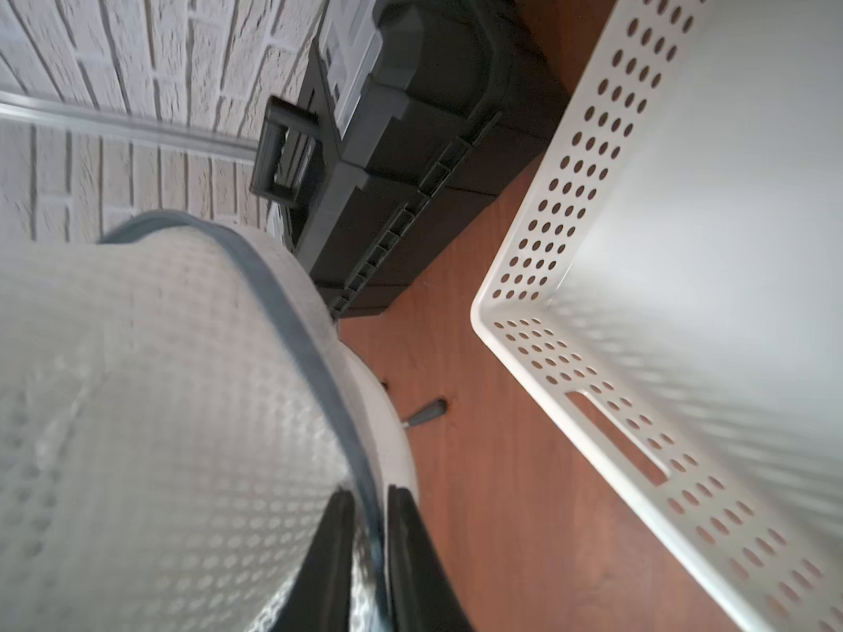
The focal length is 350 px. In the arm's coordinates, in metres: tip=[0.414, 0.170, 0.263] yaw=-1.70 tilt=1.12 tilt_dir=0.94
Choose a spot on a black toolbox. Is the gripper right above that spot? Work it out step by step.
Black toolbox: at (378, 191)
Going straight down, the gripper lands at: (737, 399)
Gap right in the picture ≈ -0.201 m
Gap up in the picture ≈ 0.148 m
Picture right, in the arm's axes = (cos(yaw), sin(yaw)) = (cos(-1.70), sin(-1.70)) = (-0.129, -0.992)
Picture up, in the arm's axes = (-sin(yaw), cos(yaw)) = (0.992, -0.129)
Move = gap right · picture right + gap up · picture up = -0.201 · (-0.129, -0.992) + 0.148 · (0.992, -0.129) = (0.173, 0.180) m
Goal = tip + move = (0.414, 0.170) + (0.173, 0.180) = (0.587, 0.350) m
Distance to move = √(0.173² + 0.180²) = 0.250 m
Lined up (within 0.02 m)? 0.250 ≥ 0.02, so no
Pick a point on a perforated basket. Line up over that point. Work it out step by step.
Perforated basket: at (712, 189)
Going straight down, the gripper lands at: (737, 399)
Gap right in the picture ≈ -0.013 m
Gap up in the picture ≈ 0.121 m
Picture right, in the arm's axes = (cos(yaw), sin(yaw)) = (cos(-1.70), sin(-1.70)) = (-0.129, -0.992)
Picture up, in the arm's axes = (-sin(yaw), cos(yaw)) = (0.992, -0.129)
Move = gap right · picture right + gap up · picture up = -0.013 · (-0.129, -0.992) + 0.121 · (0.992, -0.129) = (0.122, -0.003) m
Goal = tip + move = (0.414, 0.170) + (0.122, -0.003) = (0.536, 0.167) m
Distance to move = √(0.122² + (-0.003)²) = 0.122 m
Already lined up (within 0.02 m)? 0.122 ≥ 0.02, so no
